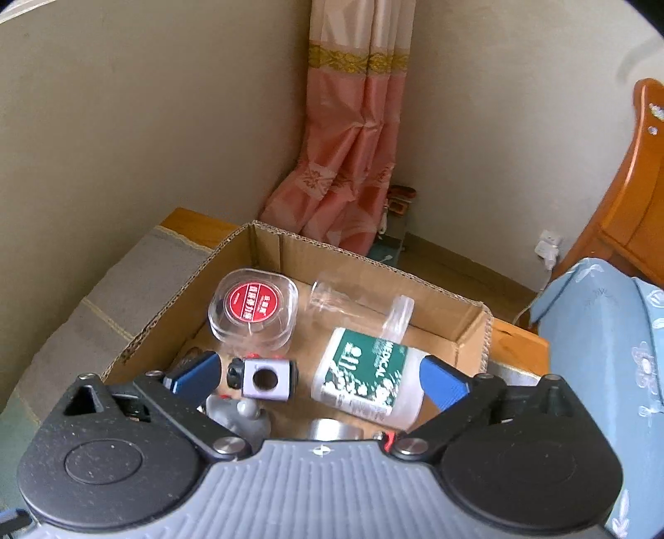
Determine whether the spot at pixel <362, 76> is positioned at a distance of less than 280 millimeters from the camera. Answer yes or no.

no

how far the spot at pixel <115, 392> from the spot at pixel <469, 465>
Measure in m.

around 0.095 meters

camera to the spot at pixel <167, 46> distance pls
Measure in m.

around 0.300 meters

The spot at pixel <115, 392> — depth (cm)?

around 7.5 centimeters

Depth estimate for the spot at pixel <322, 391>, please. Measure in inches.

around 8.5 inches

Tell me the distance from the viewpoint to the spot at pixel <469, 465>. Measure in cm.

around 4.6 centimeters

